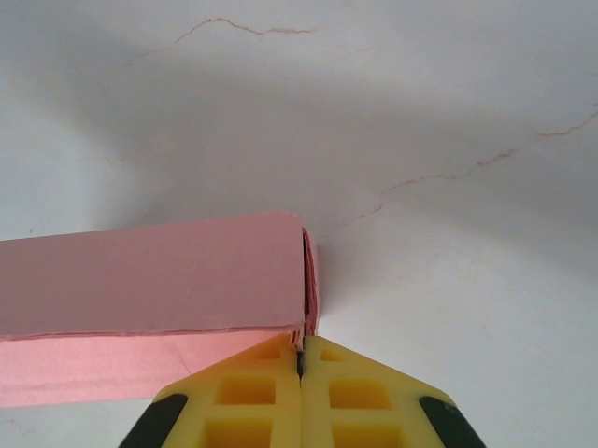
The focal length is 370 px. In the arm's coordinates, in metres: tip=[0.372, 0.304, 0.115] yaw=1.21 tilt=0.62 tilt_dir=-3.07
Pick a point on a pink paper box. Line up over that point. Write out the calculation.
Pink paper box: pixel (113, 315)
Going straight down, the gripper lands at: (356, 306)
Offset right in the image ≈ -0.038 m
Offset up in the image ≈ 0.011 m (measured in the arm's xy plane; from this camera angle, the point appears below the landing spot)
Image right, in the arm's axes = (cos(yaw), sin(yaw)) = (cos(1.21), sin(1.21)) = (0.353, 0.936)
Image up, in the arm's axes = (-sin(yaw), cos(yaw)) = (-0.936, 0.353)
Move = offset right * image right + offset up * image up = -0.038 * (0.353, 0.936) + 0.011 * (-0.936, 0.353) = (-0.024, -0.032) m
Target = tip + move = (0.372, 0.304) + (-0.024, -0.032) = (0.348, 0.272) m
Length of the move = sqrt((-0.024)^2 + (-0.032)^2) = 0.040 m
Already lined up (within 0.02 m)? 0.040 >= 0.02, so no
